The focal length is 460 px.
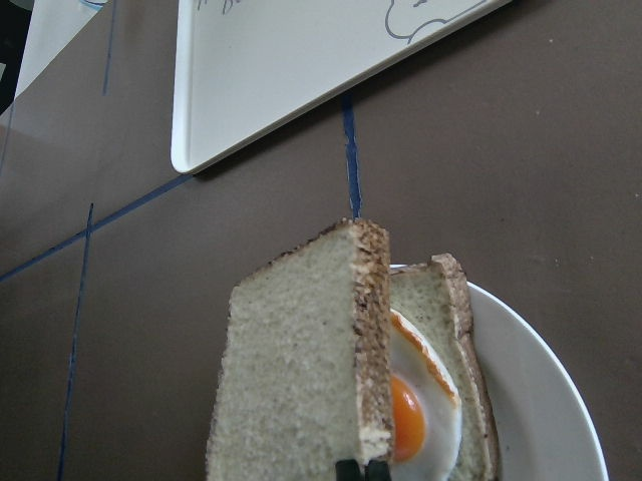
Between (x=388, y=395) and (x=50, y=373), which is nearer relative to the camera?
(x=388, y=395)

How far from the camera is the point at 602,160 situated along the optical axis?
0.23 metres

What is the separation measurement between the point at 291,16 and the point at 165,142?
0.658 ft

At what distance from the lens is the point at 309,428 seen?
14.0 centimetres

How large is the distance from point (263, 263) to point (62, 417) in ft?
1.10

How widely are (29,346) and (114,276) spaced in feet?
0.71

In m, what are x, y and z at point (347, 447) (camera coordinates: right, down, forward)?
(0.007, 0.058, 0.130)

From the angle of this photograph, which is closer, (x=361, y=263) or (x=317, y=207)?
(x=361, y=263)

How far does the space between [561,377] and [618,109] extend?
13.9cm

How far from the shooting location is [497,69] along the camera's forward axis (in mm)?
282

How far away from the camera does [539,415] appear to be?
202 millimetres

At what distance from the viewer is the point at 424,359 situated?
0.703 feet

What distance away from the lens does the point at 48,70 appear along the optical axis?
0.87 metres

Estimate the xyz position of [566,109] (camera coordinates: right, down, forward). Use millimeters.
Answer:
(132, -70, 250)

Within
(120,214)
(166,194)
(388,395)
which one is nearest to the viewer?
(388,395)

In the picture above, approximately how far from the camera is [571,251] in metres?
0.23

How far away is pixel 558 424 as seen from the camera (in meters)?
0.20

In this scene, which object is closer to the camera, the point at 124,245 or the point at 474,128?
the point at 474,128

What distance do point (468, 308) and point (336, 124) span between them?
0.19 m

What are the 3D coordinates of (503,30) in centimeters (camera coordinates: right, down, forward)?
(11.1, -12.9, 28.5)

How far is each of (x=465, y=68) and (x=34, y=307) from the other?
2.080 ft

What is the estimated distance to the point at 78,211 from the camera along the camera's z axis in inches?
24.51

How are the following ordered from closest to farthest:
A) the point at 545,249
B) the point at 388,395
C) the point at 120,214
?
the point at 388,395 → the point at 545,249 → the point at 120,214
